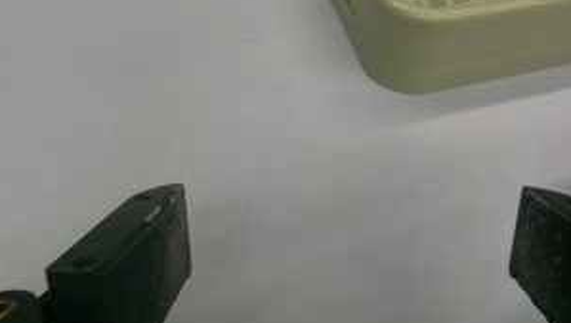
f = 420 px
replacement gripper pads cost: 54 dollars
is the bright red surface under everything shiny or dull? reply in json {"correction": "the surface isn't bright red, it's white or pale grey", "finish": "mostly dull"}
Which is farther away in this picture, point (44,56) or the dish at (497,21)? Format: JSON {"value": "point (44,56)"}
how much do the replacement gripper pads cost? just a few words 54 dollars
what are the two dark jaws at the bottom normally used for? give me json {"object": "gripper jaws", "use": "grabbing and holding things"}
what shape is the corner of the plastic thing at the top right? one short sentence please the corner is rounded.
